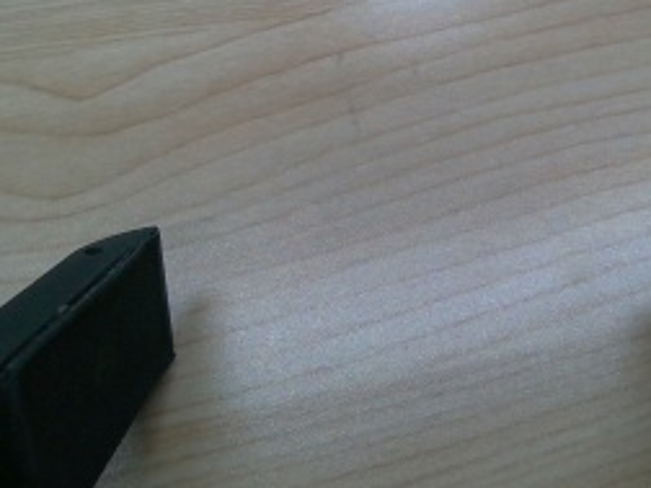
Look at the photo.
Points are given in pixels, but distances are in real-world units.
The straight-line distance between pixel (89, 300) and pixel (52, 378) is ten millimetres.
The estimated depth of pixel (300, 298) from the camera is one hundred two millimetres.
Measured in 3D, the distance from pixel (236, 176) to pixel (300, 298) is twenty-nine millimetres.
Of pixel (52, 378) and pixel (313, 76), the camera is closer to pixel (52, 378).
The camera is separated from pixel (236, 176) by one hundred thirteen millimetres.
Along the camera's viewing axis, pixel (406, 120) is one hundred sixteen millimetres out.
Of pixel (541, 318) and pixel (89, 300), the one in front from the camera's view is pixel (89, 300).
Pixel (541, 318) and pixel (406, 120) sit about forty-nine millimetres from each other.
